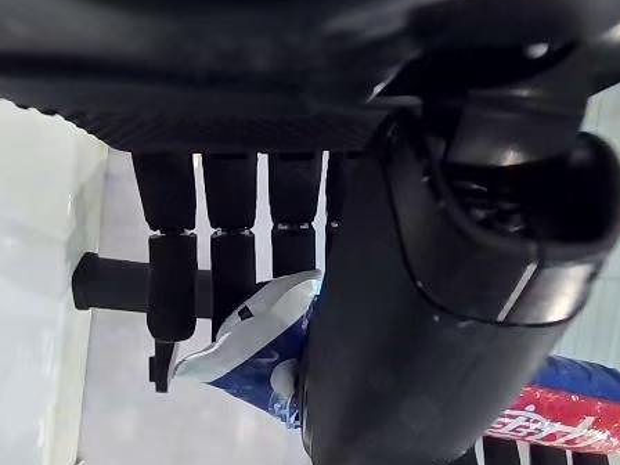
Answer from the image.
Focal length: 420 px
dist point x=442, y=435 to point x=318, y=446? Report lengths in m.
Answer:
0.027 m
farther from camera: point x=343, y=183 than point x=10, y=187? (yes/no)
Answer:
No
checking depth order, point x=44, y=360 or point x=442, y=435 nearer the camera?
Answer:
Point x=442, y=435
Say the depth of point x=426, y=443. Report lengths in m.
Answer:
0.062 m
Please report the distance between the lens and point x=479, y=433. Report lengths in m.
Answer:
0.062 m
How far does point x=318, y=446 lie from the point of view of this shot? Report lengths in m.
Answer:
0.077 m
